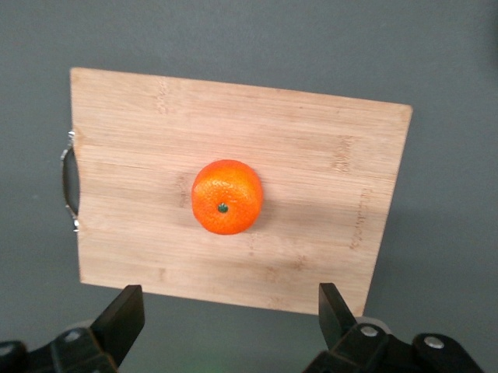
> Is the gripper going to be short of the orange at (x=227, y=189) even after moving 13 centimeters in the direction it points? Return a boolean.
false
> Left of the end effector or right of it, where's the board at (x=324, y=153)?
right
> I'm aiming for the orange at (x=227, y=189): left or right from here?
left
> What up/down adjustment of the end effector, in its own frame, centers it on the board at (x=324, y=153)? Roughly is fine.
0.09 meters up
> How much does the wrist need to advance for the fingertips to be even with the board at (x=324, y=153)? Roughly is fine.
about 0.14 meters
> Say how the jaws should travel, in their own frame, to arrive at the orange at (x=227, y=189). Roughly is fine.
0.01 meters to the left, 0.05 meters up, 0.10 meters forward
